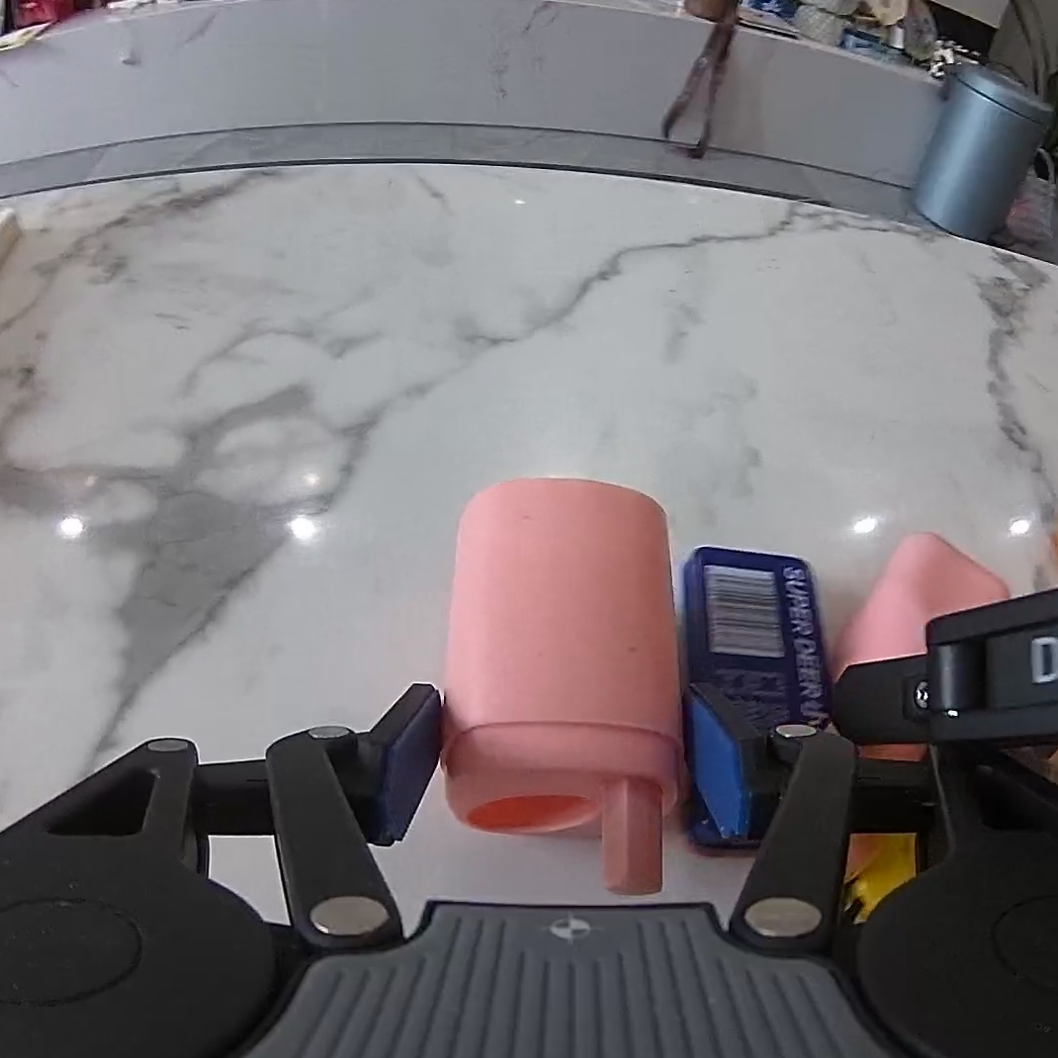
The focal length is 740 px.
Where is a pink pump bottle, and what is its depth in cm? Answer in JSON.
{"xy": [563, 666], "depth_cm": 13.7}
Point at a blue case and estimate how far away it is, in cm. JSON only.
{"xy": [754, 644], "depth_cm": 20.0}
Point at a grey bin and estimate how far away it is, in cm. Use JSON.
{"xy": [991, 127], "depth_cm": 124.0}
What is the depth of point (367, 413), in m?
0.25
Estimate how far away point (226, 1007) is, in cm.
4.5
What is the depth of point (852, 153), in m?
1.51
